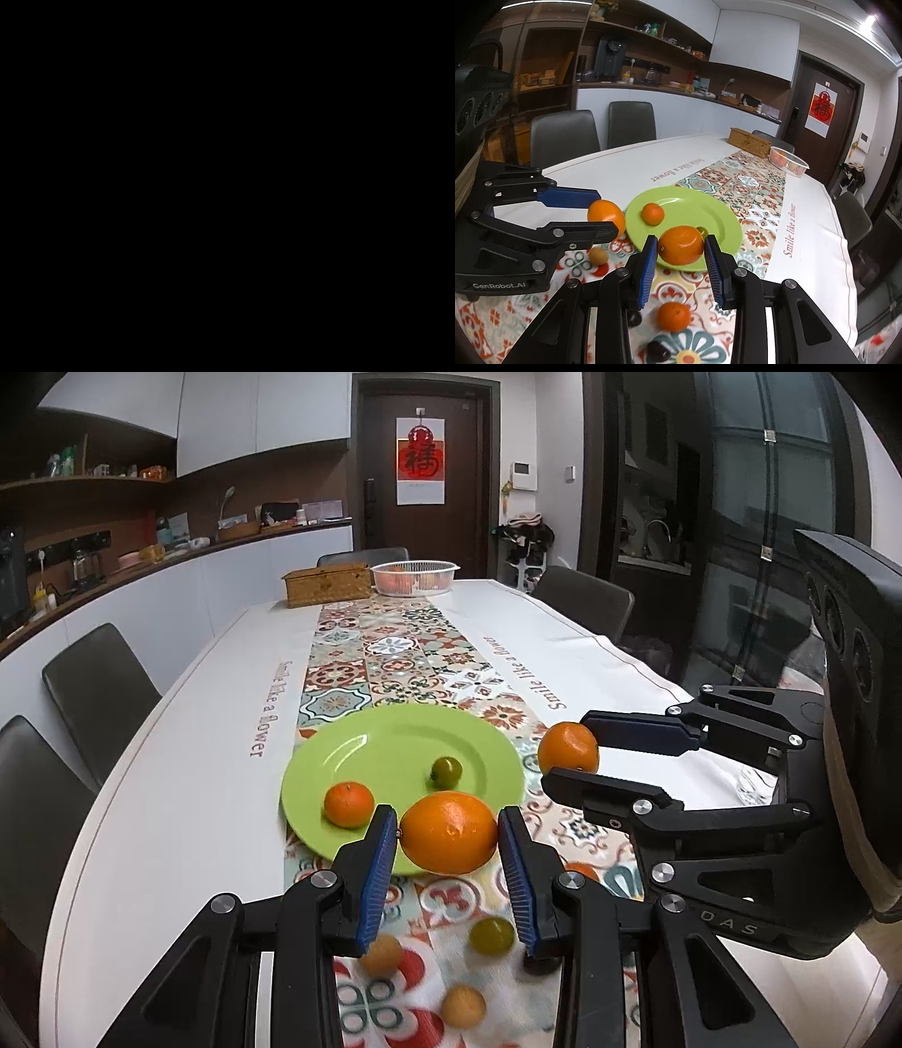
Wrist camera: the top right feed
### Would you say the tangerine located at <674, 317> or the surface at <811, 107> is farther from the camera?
The surface at <811, 107>

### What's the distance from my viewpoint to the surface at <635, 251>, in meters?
0.255 meters

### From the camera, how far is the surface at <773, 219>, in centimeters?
40.8 centimeters

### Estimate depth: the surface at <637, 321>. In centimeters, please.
15.0 centimeters

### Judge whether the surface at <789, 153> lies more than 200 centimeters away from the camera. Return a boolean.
False

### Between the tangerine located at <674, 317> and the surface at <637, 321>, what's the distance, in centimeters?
4.2 centimeters

